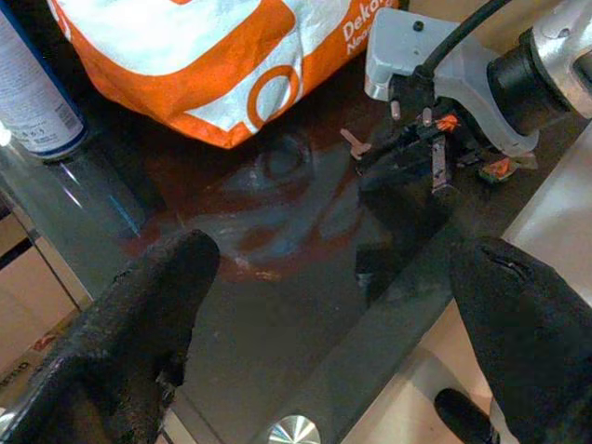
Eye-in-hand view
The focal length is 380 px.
What distance separates the surface at <400, 156> from the camera? No need to be exact. 26 centimeters.
Give me the range from the camera to the surface at <158, 168>. No need to be exact. 34 centimeters.
Please determine whether the surface at <473, 260> is closer to the camera than the surface at <297, 370>. True or false? True.
The surface at <404, 338> and the surface at <297, 370>: distance? No need to be exact. 7 centimeters.
In terms of depth, which comes first from the camera: the surface at <543, 182> or the surface at <404, 338>? The surface at <404, 338>.
If I'm looking through this camera, how far away is the surface at <396, 332>? No need to be exact. 23 centimeters.
